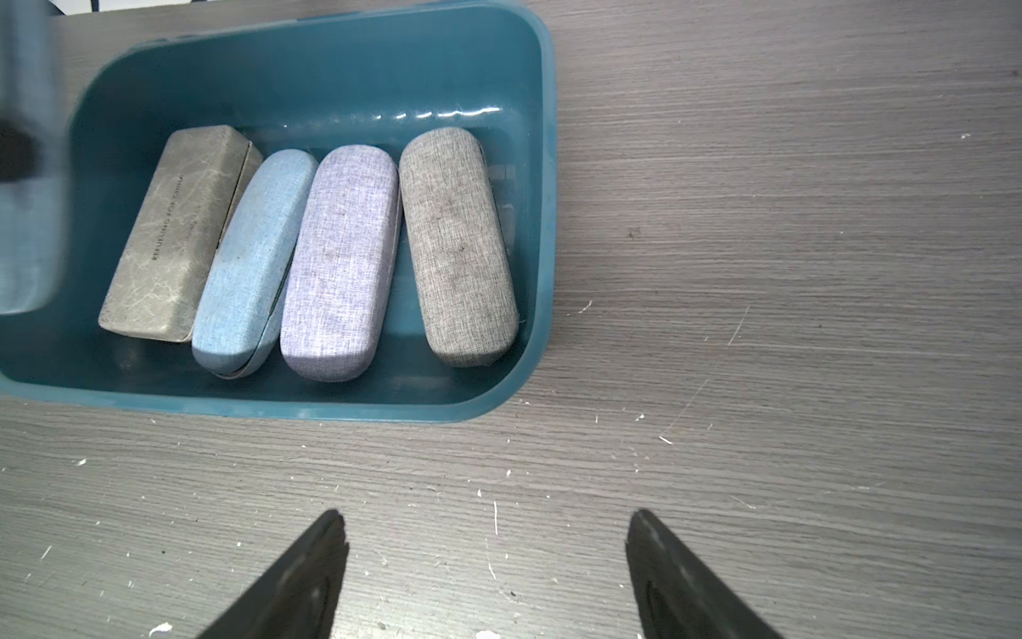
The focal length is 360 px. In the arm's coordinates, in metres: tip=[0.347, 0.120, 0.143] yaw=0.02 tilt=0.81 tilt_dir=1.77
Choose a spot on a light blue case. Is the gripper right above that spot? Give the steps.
Light blue case: pixel (239, 313)
Spot straight below the gripper: (539, 485)
Error right in the image ≈ -0.178 m
Error up in the image ≈ 0.091 m
Image right, in the arm's axes = (cos(yaw), sin(yaw)) = (cos(0.02), sin(0.02)) = (1.000, 0.020)
Image up, in the arm's axes = (-sin(yaw), cos(yaw)) = (-0.020, 1.000)
Move = error right × image right + error up × image up = -0.178 × (1.000, 0.020) + 0.091 × (-0.020, 1.000) = (-0.180, 0.087) m
Goal = tip + move = (0.347, 0.120) + (-0.180, 0.087) = (0.167, 0.207) m
Length of the move = √((-0.180)² + 0.087²) = 0.200 m
Lined up (within 0.02 m)? 0.200 ≥ 0.02, so no
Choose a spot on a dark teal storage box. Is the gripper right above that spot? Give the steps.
Dark teal storage box: pixel (317, 85)
Spot straight below the gripper: (539, 485)
Error right in the image ≈ -0.162 m
Error up in the image ≈ 0.268 m
Image right, in the arm's axes = (cos(yaw), sin(yaw)) = (cos(0.02), sin(0.02)) = (1.000, 0.020)
Image up, in the arm's axes = (-sin(yaw), cos(yaw)) = (-0.020, 1.000)
Move = error right × image right + error up × image up = -0.162 × (1.000, 0.020) + 0.268 × (-0.020, 1.000) = (-0.167, 0.265) m
Goal = tip + move = (0.347, 0.120) + (-0.167, 0.265) = (0.180, 0.385) m
Length of the move = √((-0.167)² + 0.265²) = 0.313 m
Lined up (within 0.02 m)? 0.313 ≥ 0.02, so no
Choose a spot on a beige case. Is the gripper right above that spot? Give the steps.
Beige case: pixel (207, 165)
Spot straight below the gripper: (539, 485)
Error right in the image ≈ -0.228 m
Error up in the image ≈ 0.198 m
Image right, in the arm's axes = (cos(yaw), sin(yaw)) = (cos(0.02), sin(0.02)) = (1.000, 0.020)
Image up, in the arm's axes = (-sin(yaw), cos(yaw)) = (-0.020, 1.000)
Move = error right × image right + error up × image up = -0.228 × (1.000, 0.020) + 0.198 × (-0.020, 1.000) = (-0.232, 0.193) m
Goal = tip + move = (0.347, 0.120) + (-0.232, 0.193) = (0.115, 0.313) m
Length of the move = √((-0.232)² + 0.193²) = 0.302 m
Lined up (within 0.02 m)? 0.302 ≥ 0.02, so no
